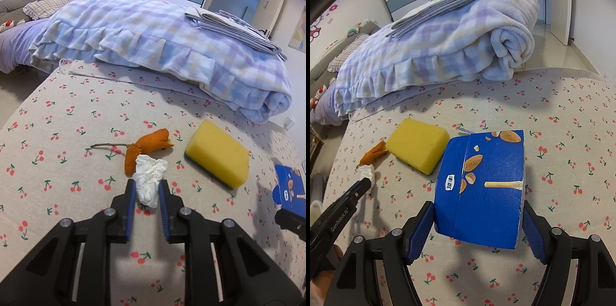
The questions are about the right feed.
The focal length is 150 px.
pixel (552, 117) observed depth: 188 mm
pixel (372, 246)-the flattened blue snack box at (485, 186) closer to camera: Pixel (372, 246)
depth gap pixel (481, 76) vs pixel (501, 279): 133 mm
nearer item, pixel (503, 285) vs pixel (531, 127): Pixel (503, 285)
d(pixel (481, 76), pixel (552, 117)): 144 mm
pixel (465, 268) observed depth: 121 mm
